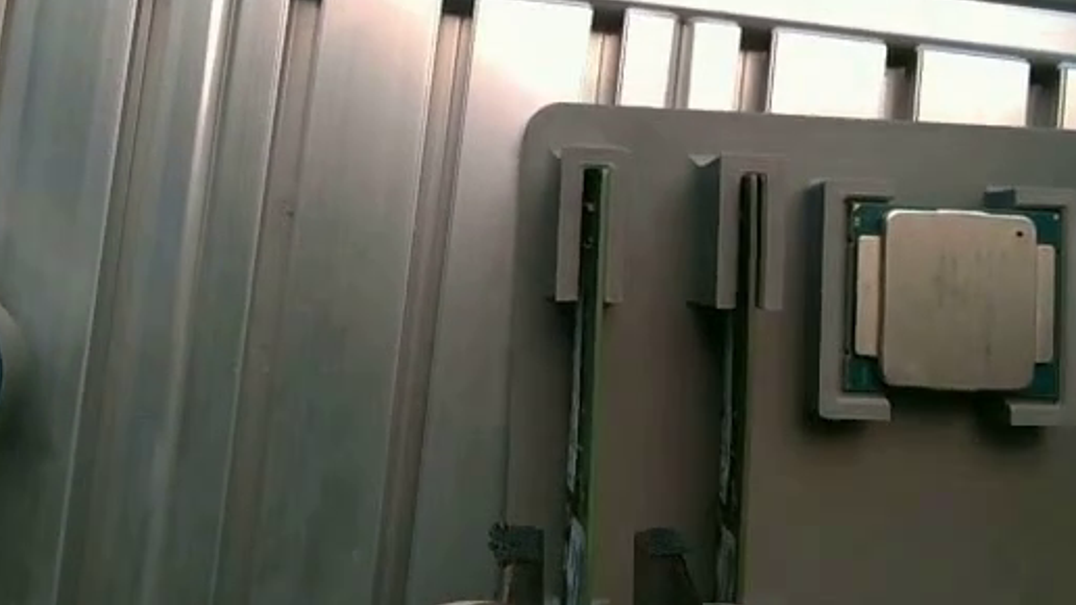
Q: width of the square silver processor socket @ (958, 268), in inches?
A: About 1.5 inches.
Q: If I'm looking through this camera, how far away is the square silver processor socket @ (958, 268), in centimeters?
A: About 19.5 centimeters.
